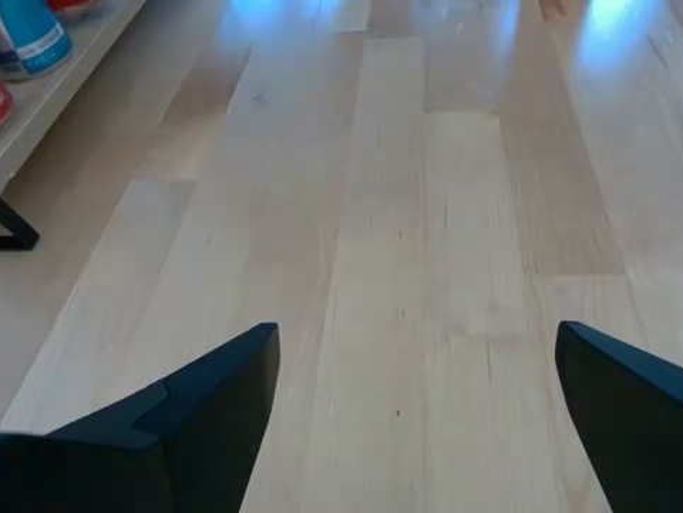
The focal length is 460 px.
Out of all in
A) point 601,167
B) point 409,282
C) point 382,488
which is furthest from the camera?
point 601,167

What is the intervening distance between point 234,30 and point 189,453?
41.4cm

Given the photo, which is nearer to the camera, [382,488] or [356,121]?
[382,488]

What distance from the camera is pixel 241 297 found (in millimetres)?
233

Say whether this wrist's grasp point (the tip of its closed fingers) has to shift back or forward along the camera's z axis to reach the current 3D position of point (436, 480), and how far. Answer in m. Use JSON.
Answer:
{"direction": "forward", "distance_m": 0.061}

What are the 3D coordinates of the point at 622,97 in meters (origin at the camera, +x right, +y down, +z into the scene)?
(0.181, -0.102, 0.286)

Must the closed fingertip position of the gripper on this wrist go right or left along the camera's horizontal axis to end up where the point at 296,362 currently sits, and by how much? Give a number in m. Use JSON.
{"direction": "left", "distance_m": 0.036}

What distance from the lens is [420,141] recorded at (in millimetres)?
285

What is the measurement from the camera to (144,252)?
26.1 cm

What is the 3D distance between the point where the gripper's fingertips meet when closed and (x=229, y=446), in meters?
0.047

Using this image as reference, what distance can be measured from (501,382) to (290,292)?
10.7cm

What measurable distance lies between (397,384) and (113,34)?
32.6 centimetres

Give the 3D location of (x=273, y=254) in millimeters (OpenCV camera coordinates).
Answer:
(-35, -1, 247)

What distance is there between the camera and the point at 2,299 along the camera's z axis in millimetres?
254

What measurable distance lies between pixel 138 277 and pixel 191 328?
0.049 m

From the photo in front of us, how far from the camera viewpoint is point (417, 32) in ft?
1.202

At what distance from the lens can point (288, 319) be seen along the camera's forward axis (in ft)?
0.727

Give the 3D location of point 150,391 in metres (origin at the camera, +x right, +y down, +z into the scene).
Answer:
(-0.029, 0.021, 0.072)

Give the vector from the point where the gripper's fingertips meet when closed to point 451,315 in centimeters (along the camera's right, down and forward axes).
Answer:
(3.5, 0.7, 10.1)

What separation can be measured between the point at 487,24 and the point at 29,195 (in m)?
0.352

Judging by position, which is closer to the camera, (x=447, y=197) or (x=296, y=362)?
(x=296, y=362)

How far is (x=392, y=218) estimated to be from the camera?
250 millimetres

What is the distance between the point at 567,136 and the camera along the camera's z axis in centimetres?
27.1

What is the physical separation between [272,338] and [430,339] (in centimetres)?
12.0

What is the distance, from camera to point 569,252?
22.1 cm

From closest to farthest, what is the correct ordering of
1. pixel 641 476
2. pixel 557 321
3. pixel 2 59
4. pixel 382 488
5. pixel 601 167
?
pixel 641 476 < pixel 382 488 < pixel 557 321 < pixel 601 167 < pixel 2 59

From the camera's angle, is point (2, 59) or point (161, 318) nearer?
point (161, 318)
